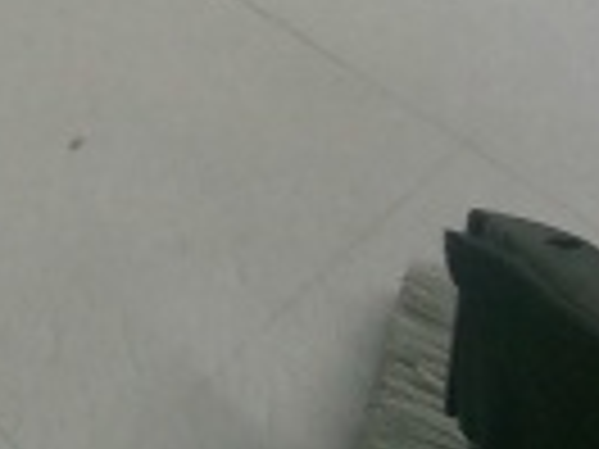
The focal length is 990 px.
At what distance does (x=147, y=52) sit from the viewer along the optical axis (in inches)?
7.56

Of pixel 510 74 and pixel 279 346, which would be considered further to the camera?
pixel 510 74

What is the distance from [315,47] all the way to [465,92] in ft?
0.095

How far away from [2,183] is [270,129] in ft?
0.163

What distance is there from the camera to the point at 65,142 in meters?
0.179

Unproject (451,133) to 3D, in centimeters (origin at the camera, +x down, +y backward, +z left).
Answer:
(-1.6, -18.3, -2.6)

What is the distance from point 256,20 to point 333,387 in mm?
80

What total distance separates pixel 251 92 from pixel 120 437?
0.236 feet

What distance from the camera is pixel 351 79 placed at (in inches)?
7.47

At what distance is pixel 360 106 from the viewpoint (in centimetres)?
18.6

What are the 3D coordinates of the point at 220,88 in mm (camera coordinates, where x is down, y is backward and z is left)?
(-26, -188, 15)

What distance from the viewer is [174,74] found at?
18.9cm

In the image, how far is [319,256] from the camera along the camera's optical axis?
0.549 feet

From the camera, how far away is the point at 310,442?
14.9cm

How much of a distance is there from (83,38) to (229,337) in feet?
0.240

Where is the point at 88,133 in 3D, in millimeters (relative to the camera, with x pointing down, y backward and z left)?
(-17, -180, 39)

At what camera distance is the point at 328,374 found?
0.155m

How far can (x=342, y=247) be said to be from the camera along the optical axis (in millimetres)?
169

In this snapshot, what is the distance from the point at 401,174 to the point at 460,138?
1.3 cm
